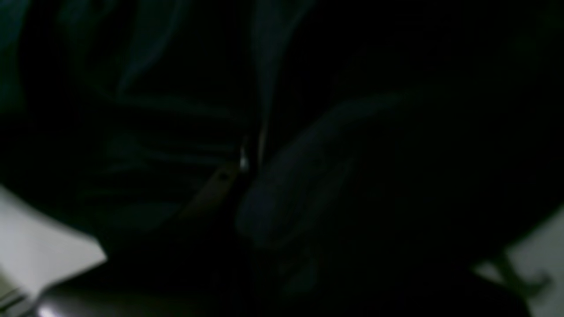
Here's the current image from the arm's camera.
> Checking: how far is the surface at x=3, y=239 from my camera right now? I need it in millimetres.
about 169 mm
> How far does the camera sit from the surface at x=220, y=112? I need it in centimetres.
about 11.4 cm
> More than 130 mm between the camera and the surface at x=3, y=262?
yes
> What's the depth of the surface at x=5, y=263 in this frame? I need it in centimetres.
about 17.3 cm
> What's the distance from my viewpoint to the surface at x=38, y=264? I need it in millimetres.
about 164 mm
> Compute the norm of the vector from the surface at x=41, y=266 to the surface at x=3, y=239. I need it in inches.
about 1.5 in
